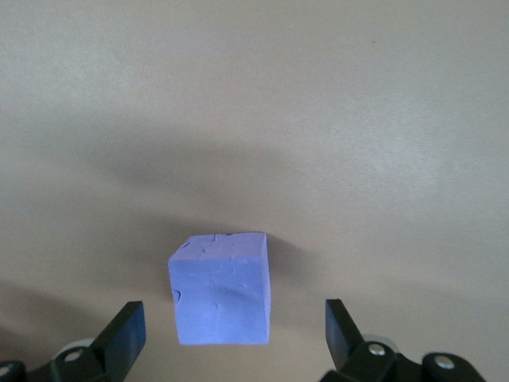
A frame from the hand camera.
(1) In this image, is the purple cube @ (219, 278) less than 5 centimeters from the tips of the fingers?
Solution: yes
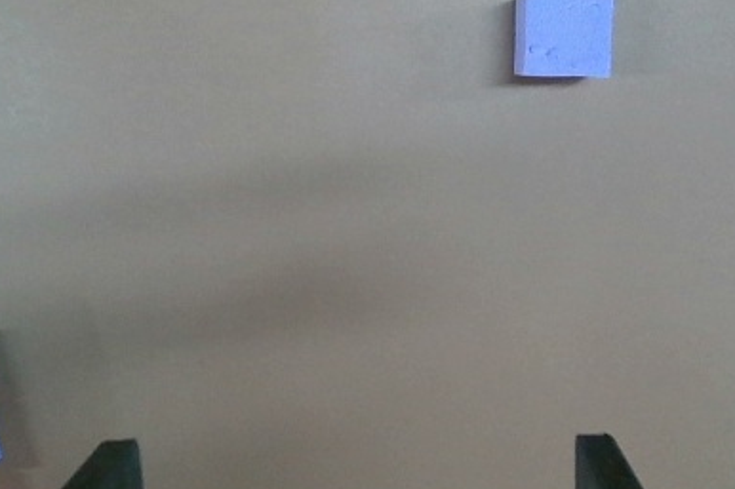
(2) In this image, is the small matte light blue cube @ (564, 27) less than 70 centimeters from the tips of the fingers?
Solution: yes
